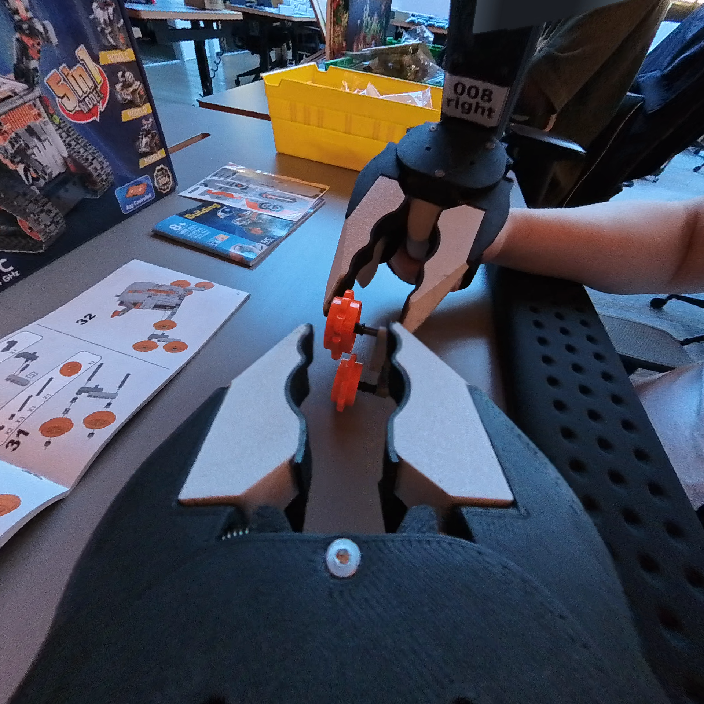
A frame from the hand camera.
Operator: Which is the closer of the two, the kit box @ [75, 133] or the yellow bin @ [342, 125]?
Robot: The kit box.
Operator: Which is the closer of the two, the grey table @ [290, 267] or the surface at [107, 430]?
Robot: The surface at [107, 430].
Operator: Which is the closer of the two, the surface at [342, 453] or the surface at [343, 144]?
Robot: The surface at [342, 453].
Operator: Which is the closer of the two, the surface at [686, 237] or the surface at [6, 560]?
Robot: The surface at [6, 560].
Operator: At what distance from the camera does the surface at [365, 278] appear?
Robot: 22.5 centimetres.
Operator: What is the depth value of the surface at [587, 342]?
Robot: 25.4 centimetres.
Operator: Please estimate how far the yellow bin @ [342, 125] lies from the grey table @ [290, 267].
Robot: 30.9 centimetres.
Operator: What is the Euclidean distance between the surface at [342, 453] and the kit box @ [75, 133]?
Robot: 36.3 centimetres.
